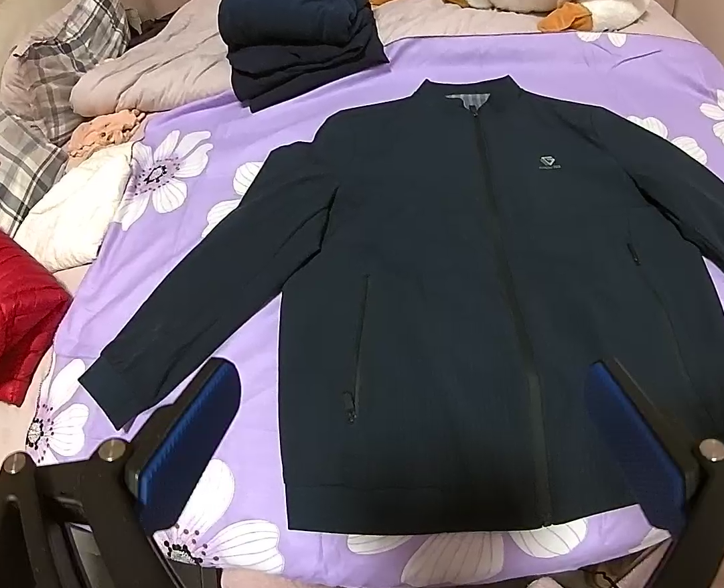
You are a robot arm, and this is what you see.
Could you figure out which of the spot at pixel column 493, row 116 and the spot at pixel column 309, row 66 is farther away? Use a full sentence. As for the spot at pixel column 493, row 116 and the spot at pixel column 309, row 66, the farther away is the spot at pixel column 309, row 66.
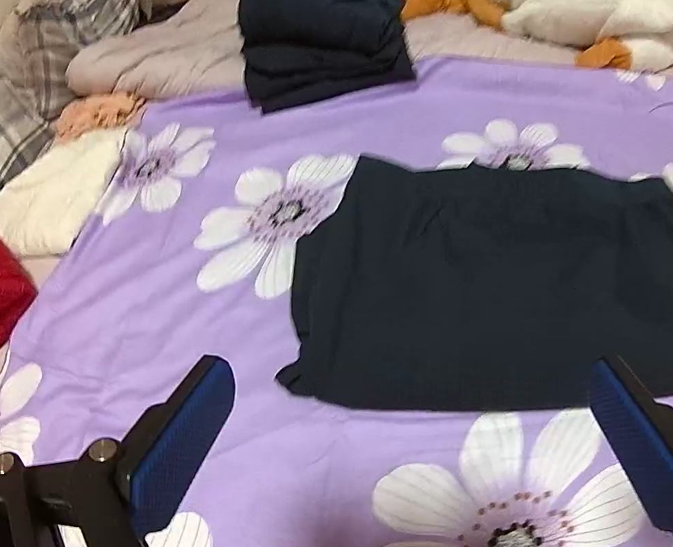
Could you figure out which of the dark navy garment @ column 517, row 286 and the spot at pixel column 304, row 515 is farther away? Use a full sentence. As for the dark navy garment @ column 517, row 286 and the spot at pixel column 304, row 515, the farther away is the dark navy garment @ column 517, row 286.
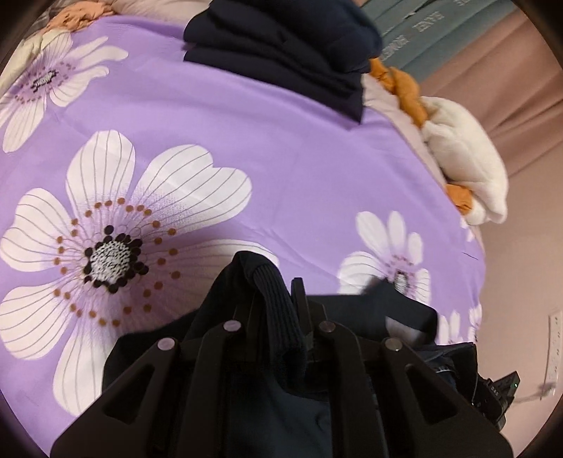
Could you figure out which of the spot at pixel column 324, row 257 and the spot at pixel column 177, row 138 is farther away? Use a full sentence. As for the spot at pixel column 324, row 257 and the spot at pixel column 177, row 138, the farther away is the spot at pixel column 324, row 257.
